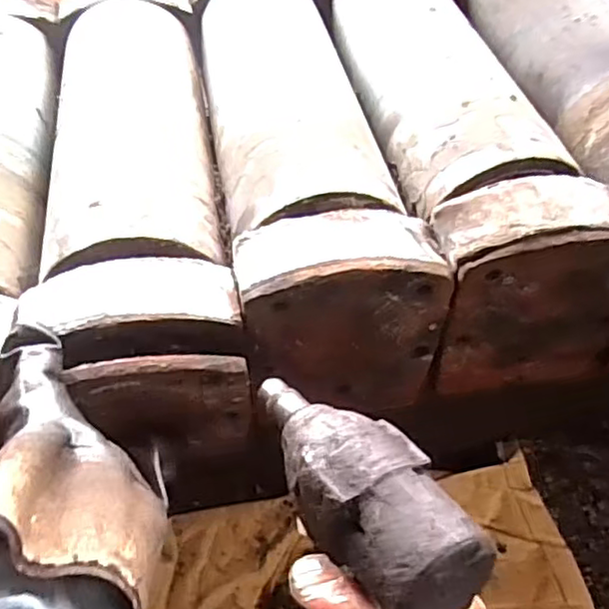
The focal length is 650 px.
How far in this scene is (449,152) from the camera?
1.832 feet

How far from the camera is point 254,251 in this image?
1.622ft

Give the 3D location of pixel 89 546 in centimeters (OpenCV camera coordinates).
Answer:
(-9.9, 11.1, 29.6)

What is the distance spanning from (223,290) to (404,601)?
0.27 meters

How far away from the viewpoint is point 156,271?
1.543ft

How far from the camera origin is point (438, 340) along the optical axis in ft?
1.75

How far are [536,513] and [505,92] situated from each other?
0.52 metres

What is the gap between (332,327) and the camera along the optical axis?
49.6cm

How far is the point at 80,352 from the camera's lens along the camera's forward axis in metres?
0.44

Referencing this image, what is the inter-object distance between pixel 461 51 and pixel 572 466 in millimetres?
568

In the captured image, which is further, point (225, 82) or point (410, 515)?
point (225, 82)

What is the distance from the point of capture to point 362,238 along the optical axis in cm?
48.7

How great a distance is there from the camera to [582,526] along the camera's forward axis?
33.56 inches

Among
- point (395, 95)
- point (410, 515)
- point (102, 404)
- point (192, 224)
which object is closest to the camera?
point (410, 515)

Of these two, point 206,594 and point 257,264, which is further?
point 206,594

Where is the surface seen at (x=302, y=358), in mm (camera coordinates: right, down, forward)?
(-2, 43, 510)

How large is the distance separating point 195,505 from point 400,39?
0.63m

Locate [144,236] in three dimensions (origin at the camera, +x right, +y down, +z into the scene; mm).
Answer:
(-121, -51, 489)

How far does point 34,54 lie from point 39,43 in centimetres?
2.7

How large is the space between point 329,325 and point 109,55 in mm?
441

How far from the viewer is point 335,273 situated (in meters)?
0.46

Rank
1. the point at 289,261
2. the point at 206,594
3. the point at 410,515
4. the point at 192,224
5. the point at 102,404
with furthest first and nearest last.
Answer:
1. the point at 206,594
2. the point at 192,224
3. the point at 289,261
4. the point at 102,404
5. the point at 410,515
